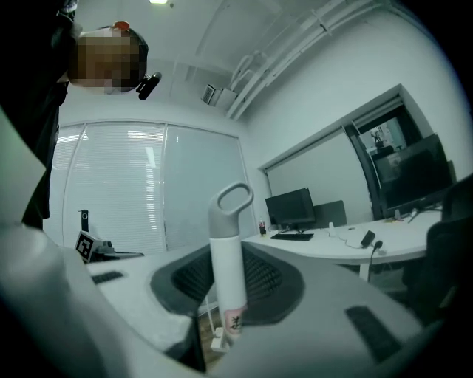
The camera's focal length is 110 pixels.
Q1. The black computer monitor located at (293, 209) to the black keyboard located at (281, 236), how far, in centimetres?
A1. 32.7

